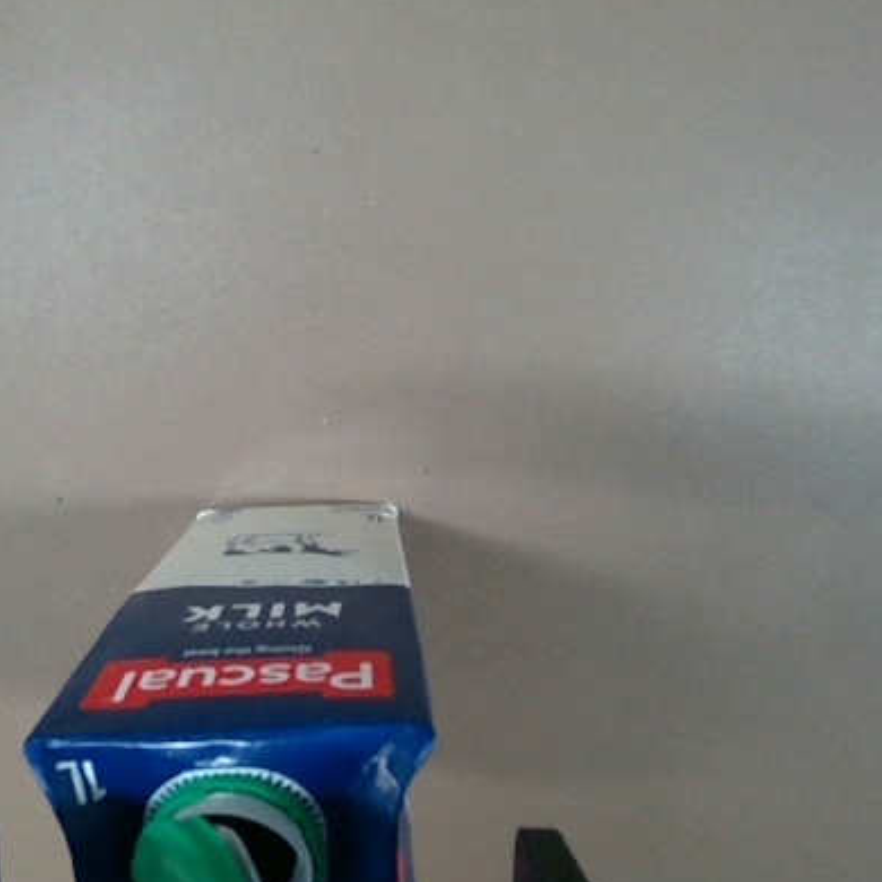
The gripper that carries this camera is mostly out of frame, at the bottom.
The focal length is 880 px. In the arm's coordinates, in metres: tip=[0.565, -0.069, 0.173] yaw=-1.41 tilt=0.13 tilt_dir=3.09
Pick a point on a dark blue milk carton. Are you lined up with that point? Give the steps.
Dark blue milk carton: at (238, 738)
Spot straight below the gripper: (257, 874)
Gap right in the image ≈ -0.001 m
Gap up in the image ≈ 0.033 m
Image right, in the arm's axes = (cos(yaw), sin(yaw)) = (cos(-1.41), sin(-1.41)) = (0.160, -0.987)
Image up, in the arm's axes = (-sin(yaw), cos(yaw)) = (0.987, 0.160)
Move = gap right * image right + gap up * image up = -0.001 * (0.160, -0.987) + 0.033 * (0.987, 0.160) = (0.032, 0.006) m
New position = tip + move = (0.565, -0.069) + (0.032, 0.006) = (0.597, -0.063) m
Length of the move = sqrt(0.032^2 + 0.006^2) = 0.033 m
Lined up (within 0.02 m)? 0.033 >= 0.02, so no
